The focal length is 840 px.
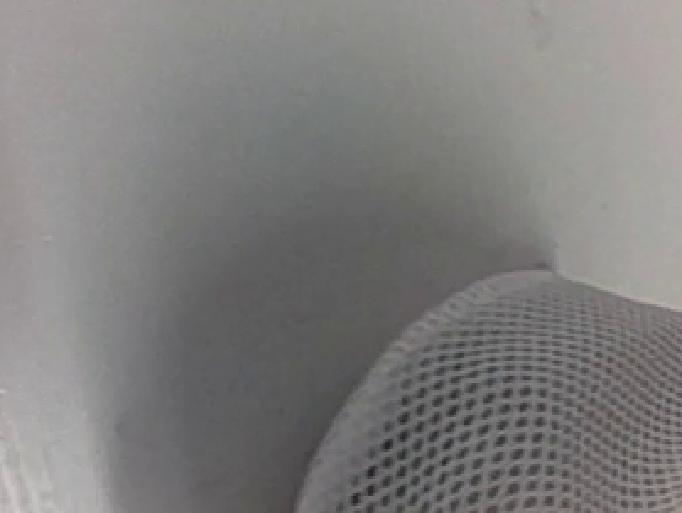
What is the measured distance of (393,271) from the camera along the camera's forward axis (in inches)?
9.73

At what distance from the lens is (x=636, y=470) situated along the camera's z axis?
0.15m

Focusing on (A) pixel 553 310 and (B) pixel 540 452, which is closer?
(B) pixel 540 452

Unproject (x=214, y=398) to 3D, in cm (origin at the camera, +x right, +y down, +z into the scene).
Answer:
(-3.2, 3.6, 21.0)

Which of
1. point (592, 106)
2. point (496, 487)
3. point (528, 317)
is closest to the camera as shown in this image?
point (496, 487)

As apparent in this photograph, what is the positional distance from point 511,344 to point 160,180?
0.09 metres

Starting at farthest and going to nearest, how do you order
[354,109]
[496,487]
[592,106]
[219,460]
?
[592,106]
[354,109]
[219,460]
[496,487]

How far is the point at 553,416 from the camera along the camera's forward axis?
0.17m

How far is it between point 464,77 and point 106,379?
147mm

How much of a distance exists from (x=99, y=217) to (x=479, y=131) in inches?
5.20

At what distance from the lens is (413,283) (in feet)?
0.83

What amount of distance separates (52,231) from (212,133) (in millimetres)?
48

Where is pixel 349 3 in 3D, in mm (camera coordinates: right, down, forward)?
(2, -73, 234)

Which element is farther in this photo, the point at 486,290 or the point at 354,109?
the point at 354,109

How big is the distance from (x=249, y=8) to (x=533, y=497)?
14.0cm

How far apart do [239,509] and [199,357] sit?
0.141ft

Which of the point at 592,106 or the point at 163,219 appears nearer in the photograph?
the point at 163,219

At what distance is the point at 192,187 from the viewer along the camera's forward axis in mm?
205

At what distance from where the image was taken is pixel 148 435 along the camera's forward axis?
199 millimetres

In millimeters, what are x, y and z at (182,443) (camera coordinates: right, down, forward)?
(-40, 46, 204)

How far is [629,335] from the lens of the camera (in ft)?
0.59

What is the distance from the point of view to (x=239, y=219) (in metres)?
0.21

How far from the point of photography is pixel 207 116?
0.21 m
